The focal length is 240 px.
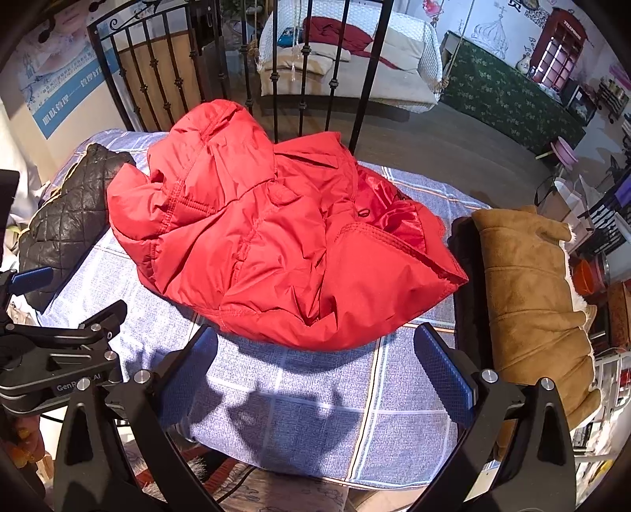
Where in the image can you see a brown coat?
(532,299)

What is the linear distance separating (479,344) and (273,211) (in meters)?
0.38

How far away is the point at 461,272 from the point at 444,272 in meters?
0.04

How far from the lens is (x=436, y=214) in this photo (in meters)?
0.48

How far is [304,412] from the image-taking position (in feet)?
1.00

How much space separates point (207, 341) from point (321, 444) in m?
0.31

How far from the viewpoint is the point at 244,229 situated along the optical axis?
0.25 metres

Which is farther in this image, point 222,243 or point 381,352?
point 381,352

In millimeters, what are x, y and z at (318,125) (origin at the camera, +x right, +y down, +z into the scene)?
(36, -737, 1240)

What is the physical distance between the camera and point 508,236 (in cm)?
27.8

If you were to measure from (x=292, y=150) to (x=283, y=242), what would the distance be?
19.3 centimetres

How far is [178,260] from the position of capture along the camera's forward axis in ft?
0.79

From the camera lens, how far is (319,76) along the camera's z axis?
101.0cm

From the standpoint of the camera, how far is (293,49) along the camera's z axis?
1.01m

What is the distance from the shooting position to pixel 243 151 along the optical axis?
0.31 metres

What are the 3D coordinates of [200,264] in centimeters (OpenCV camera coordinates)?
(-11.9, 1.1, 24.3)

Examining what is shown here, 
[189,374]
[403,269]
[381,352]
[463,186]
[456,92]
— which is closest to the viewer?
[189,374]

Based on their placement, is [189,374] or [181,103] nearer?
[189,374]
